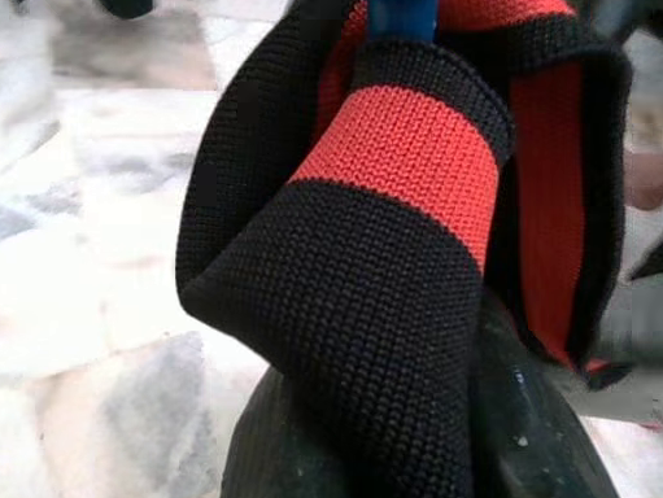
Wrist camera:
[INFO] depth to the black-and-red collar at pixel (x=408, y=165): 59mm.
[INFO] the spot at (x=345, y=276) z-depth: 55mm.
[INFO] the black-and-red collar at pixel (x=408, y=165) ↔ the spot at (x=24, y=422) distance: 866mm.
